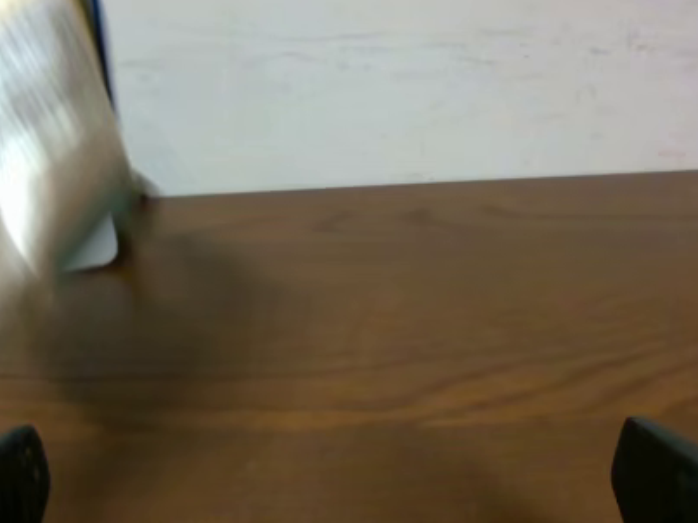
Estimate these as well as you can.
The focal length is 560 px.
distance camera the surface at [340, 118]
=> 0.572 meters
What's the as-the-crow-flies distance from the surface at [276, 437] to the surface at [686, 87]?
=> 0.536 meters
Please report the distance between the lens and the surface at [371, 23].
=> 0.529 meters
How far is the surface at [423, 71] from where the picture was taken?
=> 0.554 meters
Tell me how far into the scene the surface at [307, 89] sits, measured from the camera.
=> 0.556 meters
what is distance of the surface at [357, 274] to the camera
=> 0.455 meters
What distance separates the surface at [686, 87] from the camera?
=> 0.577 meters
